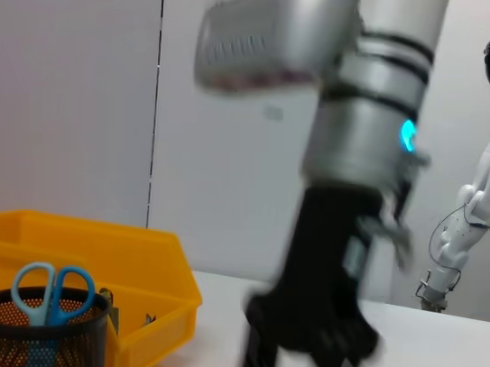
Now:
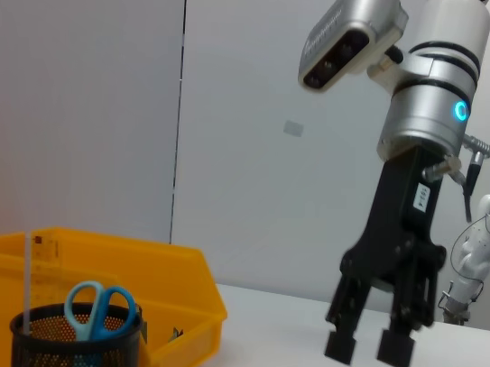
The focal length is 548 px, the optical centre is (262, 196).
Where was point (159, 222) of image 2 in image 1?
[135, 206]
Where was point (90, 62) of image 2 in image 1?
[62, 38]
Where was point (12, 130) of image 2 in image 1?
out of view
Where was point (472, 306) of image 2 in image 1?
[449, 294]
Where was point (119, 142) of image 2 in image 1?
[93, 123]
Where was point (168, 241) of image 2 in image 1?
[144, 226]
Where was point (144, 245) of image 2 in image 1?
[117, 228]
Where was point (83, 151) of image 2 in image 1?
[54, 131]
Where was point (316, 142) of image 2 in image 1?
[296, 127]
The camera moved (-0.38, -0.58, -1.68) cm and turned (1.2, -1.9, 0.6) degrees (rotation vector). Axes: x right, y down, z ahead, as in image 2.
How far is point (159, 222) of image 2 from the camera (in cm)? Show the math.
Same point in image 1: (135, 206)
Lens distortion: small
Without the rotation = (135, 206) rotated by (-1.2, 1.9, -0.6) degrees = (154, 219)
Parallax in x = 154 - 159 = -5 px, too small to triangulate
Depth: about 89.7 cm
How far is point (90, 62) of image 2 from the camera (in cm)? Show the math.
Same point in image 1: (62, 38)
Lens distortion: small
Without the rotation = (62, 38) rotated by (-1.2, 1.9, -0.6) degrees = (82, 54)
Parallax in x = 82 - 90 = -8 px, too small to triangulate
Depth: about 70.7 cm
